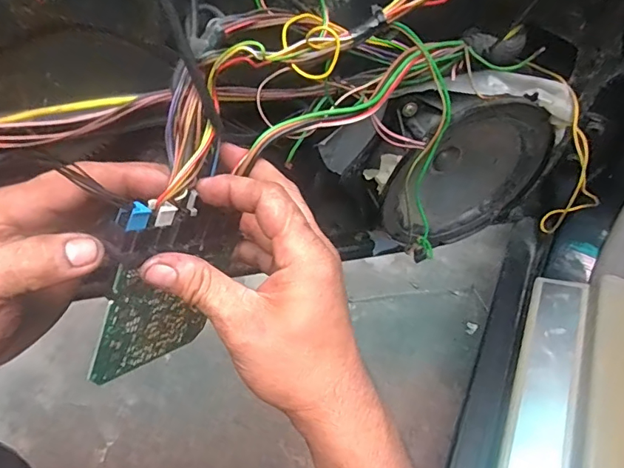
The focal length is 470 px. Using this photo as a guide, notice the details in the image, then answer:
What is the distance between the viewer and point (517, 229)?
650 mm

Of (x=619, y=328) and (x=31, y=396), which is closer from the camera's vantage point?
(x=619, y=328)

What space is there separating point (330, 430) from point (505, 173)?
12.23 inches

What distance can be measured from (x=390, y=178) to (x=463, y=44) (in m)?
0.11

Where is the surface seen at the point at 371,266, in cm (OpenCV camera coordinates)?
(11.6, 6.3, 92.9)

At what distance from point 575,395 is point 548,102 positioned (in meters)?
0.26

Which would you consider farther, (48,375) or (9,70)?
(48,375)

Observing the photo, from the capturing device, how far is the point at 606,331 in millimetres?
449

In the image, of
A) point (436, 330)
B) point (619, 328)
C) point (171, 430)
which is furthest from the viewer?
point (436, 330)

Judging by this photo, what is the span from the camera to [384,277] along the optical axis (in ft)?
3.00

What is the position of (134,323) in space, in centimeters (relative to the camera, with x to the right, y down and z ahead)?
(-9.9, 5.0, 26.5)

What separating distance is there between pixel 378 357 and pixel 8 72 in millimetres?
699

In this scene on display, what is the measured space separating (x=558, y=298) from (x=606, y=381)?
0.10 meters

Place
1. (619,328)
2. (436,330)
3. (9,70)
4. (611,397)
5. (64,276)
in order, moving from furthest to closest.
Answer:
(436,330) → (619,328) → (611,397) → (9,70) → (64,276)

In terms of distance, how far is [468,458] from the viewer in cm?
45.3

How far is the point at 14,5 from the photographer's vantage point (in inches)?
9.98

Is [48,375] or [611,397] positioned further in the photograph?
[48,375]

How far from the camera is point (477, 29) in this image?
0.35 meters

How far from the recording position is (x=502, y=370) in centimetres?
50.2

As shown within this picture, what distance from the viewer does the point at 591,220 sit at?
1.738 feet

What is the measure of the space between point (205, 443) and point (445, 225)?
48.9 cm

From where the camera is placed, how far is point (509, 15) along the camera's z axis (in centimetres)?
34.8

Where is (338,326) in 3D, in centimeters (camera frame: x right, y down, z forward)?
(1.4, 4.7, 24.2)
